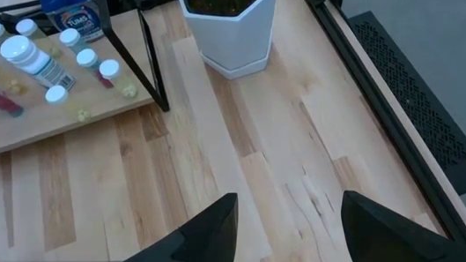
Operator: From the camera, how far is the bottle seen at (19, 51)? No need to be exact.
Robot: 0.38 m
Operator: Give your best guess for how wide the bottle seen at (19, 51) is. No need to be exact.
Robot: 0.03 m
